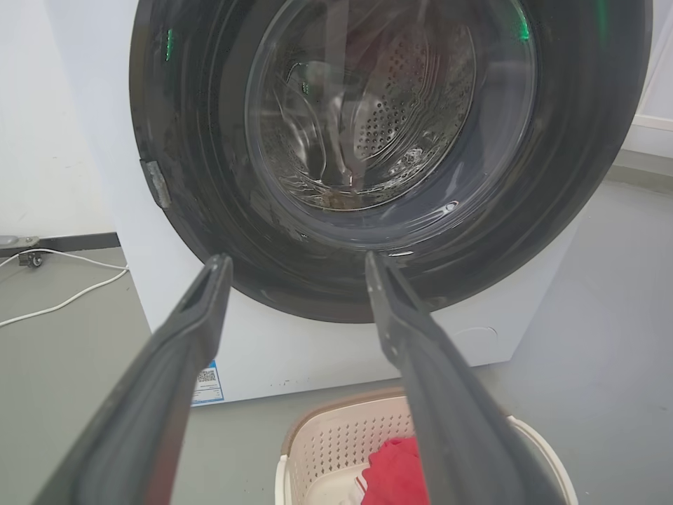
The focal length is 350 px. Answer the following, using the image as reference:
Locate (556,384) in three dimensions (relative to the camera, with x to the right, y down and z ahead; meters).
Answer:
(0.435, 0.261, 0.717)

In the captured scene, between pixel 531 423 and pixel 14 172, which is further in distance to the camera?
pixel 14 172

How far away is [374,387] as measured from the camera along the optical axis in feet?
2.165

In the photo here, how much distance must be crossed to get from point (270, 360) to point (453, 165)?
403 millimetres

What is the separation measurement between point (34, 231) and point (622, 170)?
2.360 m

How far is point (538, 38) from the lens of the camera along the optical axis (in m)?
0.335

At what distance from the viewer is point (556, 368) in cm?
74.7

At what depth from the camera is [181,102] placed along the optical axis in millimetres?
296

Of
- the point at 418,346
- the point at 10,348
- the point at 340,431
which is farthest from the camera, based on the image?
the point at 10,348

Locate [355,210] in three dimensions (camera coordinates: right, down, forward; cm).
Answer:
(2.4, -5.8, 47.1)

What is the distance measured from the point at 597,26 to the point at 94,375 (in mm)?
953

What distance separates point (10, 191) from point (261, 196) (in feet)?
3.337

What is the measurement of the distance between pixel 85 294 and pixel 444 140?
3.166ft

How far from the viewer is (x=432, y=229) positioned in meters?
0.464

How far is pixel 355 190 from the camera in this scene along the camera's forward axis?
1.515 feet

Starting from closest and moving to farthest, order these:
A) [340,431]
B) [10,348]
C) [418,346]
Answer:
[418,346] < [340,431] < [10,348]

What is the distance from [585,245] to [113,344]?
135.9cm

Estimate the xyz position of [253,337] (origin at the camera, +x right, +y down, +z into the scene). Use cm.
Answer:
(-12.7, 13.0, 52.2)

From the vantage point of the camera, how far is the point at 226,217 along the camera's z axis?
369mm

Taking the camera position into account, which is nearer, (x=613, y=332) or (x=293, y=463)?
(x=293, y=463)

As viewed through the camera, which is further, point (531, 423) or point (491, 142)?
point (531, 423)

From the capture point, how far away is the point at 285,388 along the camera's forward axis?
2.034ft

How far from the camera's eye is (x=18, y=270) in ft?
3.145
